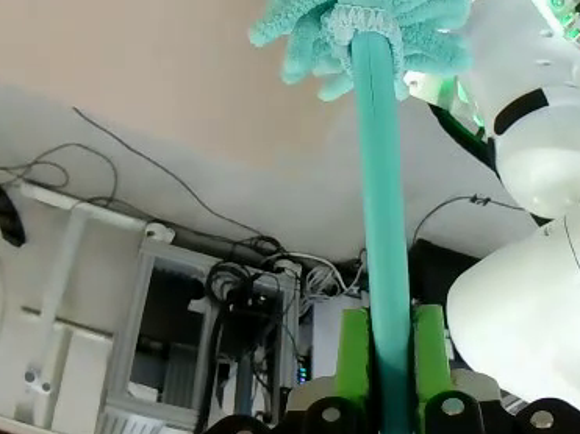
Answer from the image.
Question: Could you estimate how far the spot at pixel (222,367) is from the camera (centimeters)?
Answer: About 201 cm

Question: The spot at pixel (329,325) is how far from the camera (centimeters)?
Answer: About 210 cm

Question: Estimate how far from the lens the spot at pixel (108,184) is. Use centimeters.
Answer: About 192 cm

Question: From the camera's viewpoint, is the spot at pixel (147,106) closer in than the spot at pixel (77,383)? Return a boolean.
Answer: True

